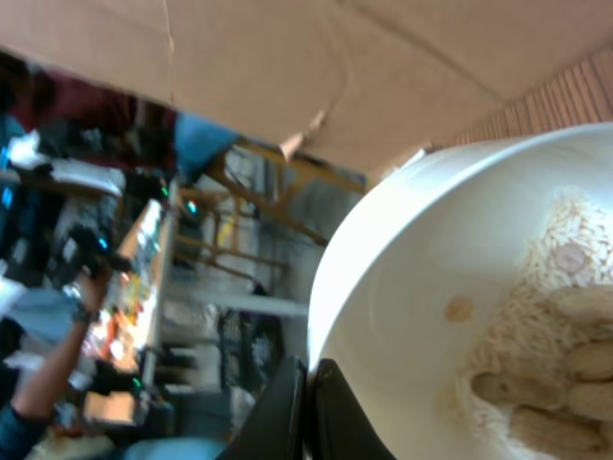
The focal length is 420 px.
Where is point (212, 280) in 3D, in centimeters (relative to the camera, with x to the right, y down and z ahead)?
(-63.3, 34.0, 280.7)

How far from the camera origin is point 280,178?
1961mm

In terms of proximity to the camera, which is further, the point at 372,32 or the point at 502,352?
the point at 372,32

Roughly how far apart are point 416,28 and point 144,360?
46.00 inches

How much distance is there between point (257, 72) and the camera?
0.938ft

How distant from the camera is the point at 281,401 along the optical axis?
0.071 metres

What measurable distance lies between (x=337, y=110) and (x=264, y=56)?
0.074 m

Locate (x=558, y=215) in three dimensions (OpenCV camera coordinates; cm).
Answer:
(6.9, -0.4, 11.2)

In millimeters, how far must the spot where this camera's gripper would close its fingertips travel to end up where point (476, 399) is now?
63

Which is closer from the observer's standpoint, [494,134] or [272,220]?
[494,134]

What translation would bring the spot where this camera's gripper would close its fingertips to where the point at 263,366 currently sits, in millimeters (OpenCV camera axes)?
(-232, 703, 2153)

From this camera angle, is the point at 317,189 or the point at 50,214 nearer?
the point at 317,189

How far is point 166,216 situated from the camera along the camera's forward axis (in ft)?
4.523

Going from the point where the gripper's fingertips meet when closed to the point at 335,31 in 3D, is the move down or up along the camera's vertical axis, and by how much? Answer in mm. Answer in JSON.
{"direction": "up", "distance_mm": 157}

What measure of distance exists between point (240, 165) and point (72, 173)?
6.530ft

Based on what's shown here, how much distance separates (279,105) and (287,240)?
2.139 meters

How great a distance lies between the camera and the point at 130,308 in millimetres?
1405

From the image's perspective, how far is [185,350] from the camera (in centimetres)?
279.0

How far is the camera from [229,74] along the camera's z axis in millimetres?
288

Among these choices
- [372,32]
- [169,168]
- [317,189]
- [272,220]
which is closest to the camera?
[372,32]

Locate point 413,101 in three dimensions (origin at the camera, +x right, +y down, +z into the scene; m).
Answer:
(0.081, -0.097, 0.314)

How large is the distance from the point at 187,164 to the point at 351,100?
125.2 cm

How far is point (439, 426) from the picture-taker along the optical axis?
0.122 metres

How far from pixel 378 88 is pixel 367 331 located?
228 mm

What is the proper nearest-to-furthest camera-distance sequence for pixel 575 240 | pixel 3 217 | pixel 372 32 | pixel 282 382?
1. pixel 282 382
2. pixel 575 240
3. pixel 372 32
4. pixel 3 217

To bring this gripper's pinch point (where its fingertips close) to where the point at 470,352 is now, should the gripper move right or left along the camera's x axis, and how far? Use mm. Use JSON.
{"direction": "right", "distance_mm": 51}

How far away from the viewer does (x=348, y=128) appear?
0.343 m
